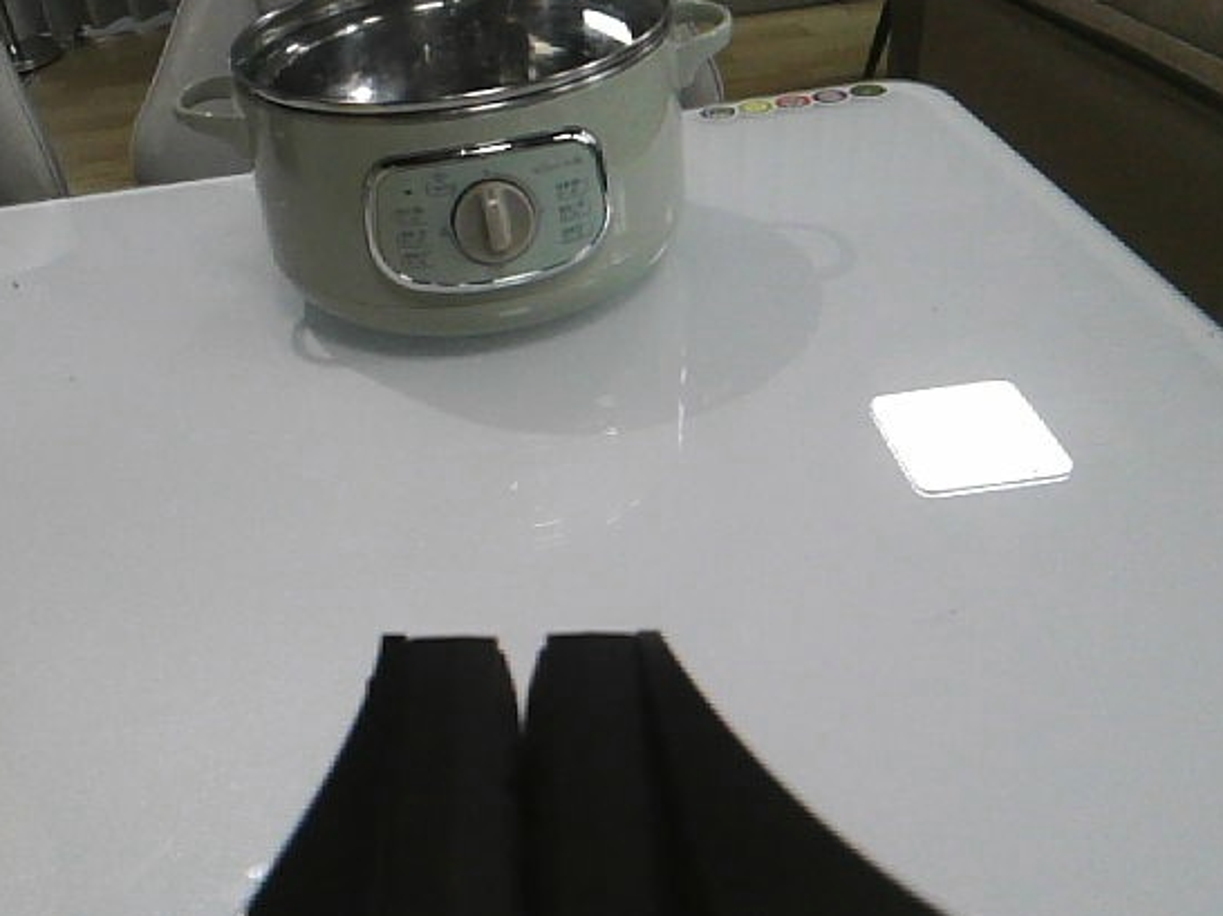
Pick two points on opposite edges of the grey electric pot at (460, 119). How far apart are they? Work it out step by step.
Real size ≈ 25.4 cm
Opposite edges: (230, 55), (680, 207)
Size in pixels = sqrt((680 - 230)^2 + (207 - 55)^2) = 475 px
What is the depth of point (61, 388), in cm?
61.1
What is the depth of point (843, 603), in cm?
42.3
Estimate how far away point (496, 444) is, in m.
0.528
